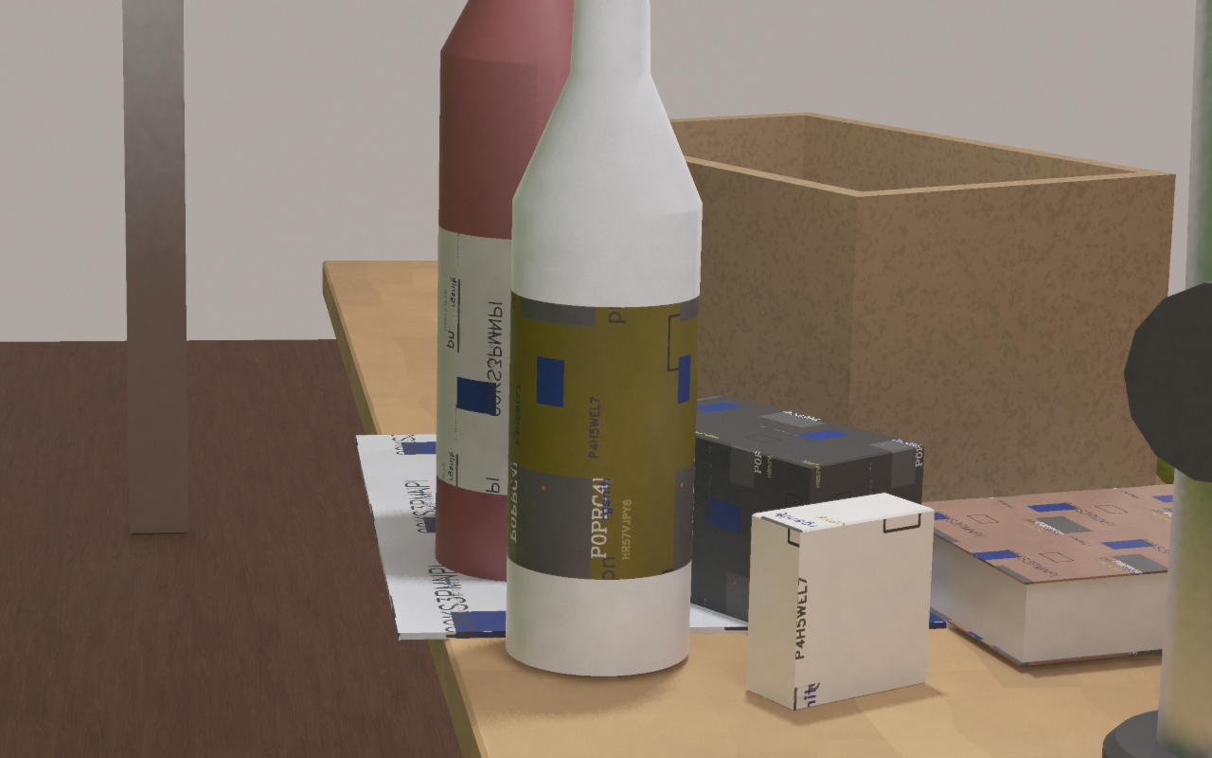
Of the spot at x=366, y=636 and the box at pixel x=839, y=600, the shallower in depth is the box at pixel x=839, y=600.
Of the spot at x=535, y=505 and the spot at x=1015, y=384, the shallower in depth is the spot at x=535, y=505.
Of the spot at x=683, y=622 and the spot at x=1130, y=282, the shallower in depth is the spot at x=683, y=622.
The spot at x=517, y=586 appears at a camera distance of 1090 mm.
